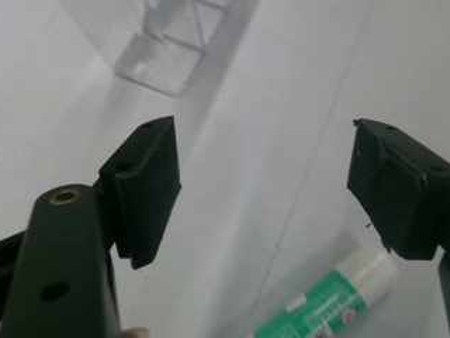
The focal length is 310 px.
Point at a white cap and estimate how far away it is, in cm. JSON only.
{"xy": [370, 269], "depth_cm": 15.9}
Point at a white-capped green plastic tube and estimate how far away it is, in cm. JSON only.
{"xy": [322, 311], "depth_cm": 15.4}
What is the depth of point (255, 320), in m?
0.176
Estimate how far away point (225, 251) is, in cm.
18.9
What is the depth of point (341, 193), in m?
0.197
